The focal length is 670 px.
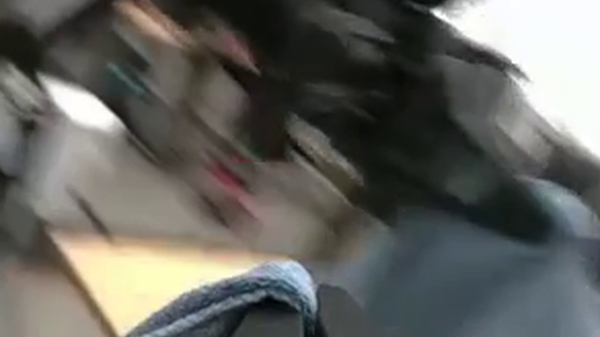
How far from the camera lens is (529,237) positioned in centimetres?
28.5

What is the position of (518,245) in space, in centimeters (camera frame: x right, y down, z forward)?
(9.0, 3.2, 28.4)

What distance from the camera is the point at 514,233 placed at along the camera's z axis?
286mm

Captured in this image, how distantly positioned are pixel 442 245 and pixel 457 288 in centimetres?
2.0

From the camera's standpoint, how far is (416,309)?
27.0 centimetres

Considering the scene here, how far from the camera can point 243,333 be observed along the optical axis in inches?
3.32

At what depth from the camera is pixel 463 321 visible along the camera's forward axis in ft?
0.872

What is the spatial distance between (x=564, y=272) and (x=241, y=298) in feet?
0.722

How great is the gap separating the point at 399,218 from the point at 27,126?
0.344 metres

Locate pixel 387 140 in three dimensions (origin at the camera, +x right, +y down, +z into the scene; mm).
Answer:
(36, -11, 287)

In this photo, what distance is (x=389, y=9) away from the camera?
0.303 m

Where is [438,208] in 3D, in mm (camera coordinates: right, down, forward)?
(58, 18, 292)

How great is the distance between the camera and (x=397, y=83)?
0.937 ft

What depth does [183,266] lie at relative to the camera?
1483 millimetres

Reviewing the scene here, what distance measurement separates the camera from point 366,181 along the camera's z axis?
0.290 m
